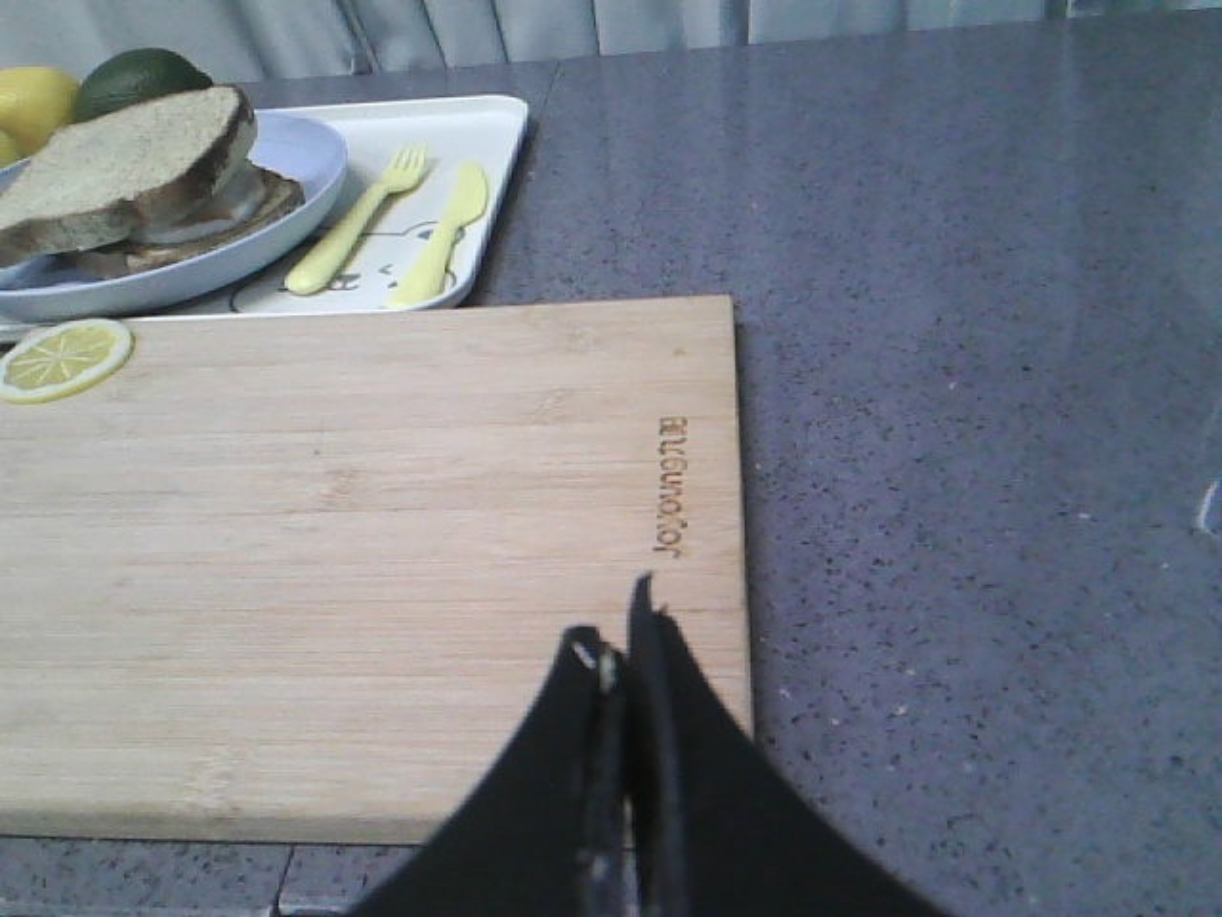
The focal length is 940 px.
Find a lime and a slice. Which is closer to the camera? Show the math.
Lime: at (142, 75), depth ≈ 59.1 cm
Slice: at (58, 362), depth ≈ 41.4 cm
Compare the depths: 41.4 < 59.1
Closer to the camera: slice
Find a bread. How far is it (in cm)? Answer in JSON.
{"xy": [121, 172], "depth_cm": 46.4}
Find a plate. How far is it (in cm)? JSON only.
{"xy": [298, 148], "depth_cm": 58.9}
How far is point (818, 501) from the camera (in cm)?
33.5
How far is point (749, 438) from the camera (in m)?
0.365
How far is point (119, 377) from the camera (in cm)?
40.7
